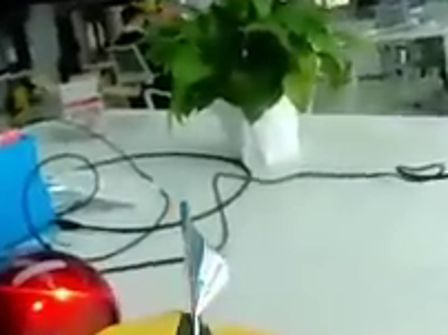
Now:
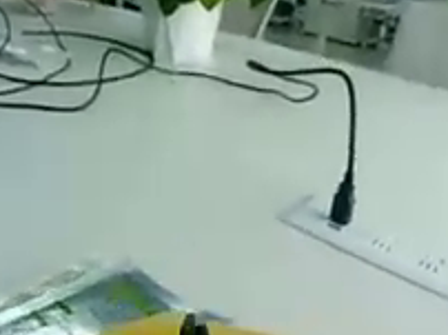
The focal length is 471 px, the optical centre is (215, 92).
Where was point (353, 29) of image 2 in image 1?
[377, 63]
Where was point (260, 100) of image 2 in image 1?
[380, 188]
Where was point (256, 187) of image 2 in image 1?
[440, 291]
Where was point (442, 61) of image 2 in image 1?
out of view
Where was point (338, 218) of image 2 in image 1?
out of view
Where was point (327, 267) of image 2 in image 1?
out of view
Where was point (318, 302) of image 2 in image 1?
out of view
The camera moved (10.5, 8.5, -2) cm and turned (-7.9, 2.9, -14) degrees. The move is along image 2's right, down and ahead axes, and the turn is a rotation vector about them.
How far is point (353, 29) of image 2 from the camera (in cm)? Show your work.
In image 1: (377, 63)
Lens distortion: too large to triangulate
Depth by eye ≈ 406.3 cm
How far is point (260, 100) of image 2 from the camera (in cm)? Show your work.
In image 1: (380, 188)
Lens distortion: too large to triangulate
Depth by eye ≈ 66.5 cm
